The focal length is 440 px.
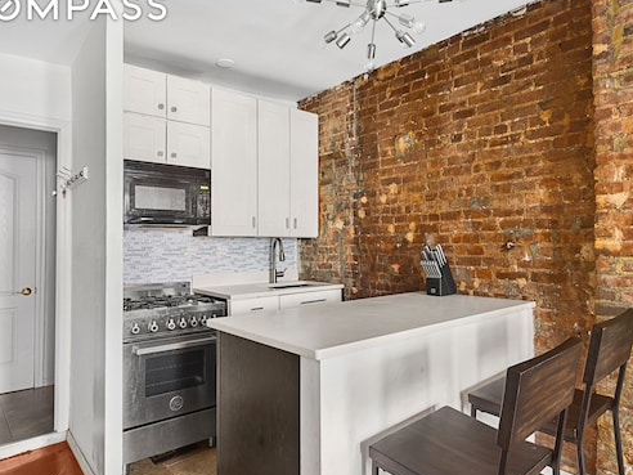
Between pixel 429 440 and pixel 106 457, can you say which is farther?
pixel 106 457

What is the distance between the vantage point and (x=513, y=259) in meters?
2.52

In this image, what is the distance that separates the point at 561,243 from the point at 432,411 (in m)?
1.20

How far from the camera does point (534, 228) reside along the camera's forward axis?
2433 mm

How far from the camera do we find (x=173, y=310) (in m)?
2.81

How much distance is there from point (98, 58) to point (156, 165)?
2.65ft

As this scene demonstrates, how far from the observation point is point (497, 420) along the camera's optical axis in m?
2.22

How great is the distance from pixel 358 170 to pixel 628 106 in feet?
6.80

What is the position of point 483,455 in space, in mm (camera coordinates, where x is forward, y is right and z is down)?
(1374, 543, 707)

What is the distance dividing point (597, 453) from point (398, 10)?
2627 mm

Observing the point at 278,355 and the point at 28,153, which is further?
the point at 28,153

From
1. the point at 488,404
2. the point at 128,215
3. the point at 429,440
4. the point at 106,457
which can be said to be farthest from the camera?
the point at 128,215

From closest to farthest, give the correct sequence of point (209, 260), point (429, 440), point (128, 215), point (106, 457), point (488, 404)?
point (429, 440) → point (488, 404) → point (106, 457) → point (128, 215) → point (209, 260)

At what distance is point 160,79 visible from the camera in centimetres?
319

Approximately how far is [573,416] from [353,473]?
924 millimetres

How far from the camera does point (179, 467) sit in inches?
105

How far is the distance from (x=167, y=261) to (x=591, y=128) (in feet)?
9.98

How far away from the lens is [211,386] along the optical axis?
115 inches

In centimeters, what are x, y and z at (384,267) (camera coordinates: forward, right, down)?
(343, 54, 24)

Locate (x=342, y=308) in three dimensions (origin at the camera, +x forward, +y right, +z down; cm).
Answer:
(224, 14, 37)

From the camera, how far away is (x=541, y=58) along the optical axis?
2.42 metres

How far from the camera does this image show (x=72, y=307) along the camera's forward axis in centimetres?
310

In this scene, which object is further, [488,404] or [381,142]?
[381,142]
